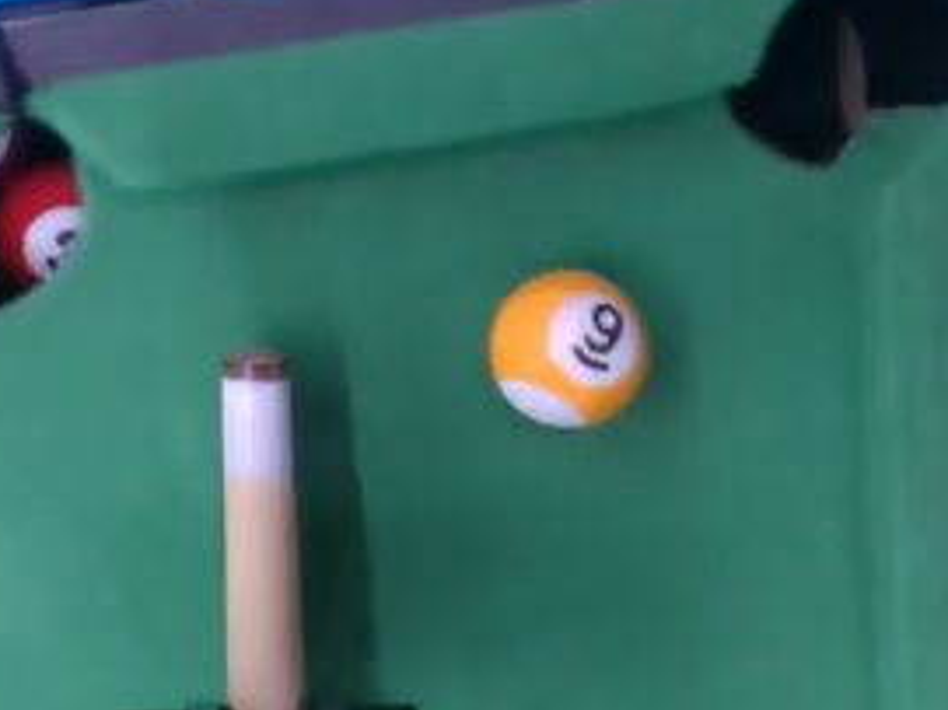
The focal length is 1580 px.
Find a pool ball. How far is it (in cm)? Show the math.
Pixel: (568, 348)
Edges: (568, 271), (568, 428)
Apparent span = 428 − 271 = 157 px
Physical span ≈ 2.6 cm
Depth = focal length × physical span / apparent span = 1580 × 2.6 / 157 = 26.2 cm
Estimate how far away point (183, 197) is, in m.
0.260
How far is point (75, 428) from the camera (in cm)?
26.6
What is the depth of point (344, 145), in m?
0.247
